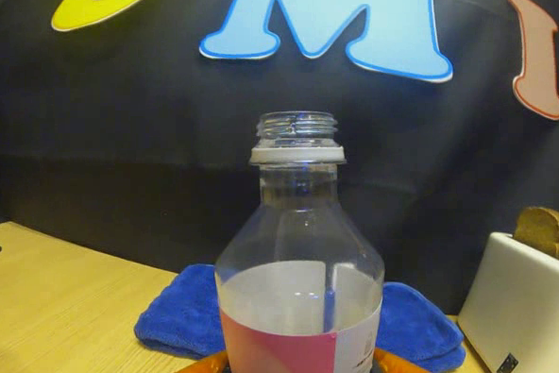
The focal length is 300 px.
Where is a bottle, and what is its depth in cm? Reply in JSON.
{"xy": [298, 264], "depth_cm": 8.1}
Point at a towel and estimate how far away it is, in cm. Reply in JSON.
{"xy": [177, 328], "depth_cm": 25.5}
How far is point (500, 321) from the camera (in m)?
0.268
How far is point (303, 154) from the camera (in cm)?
8.3
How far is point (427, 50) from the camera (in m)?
0.343
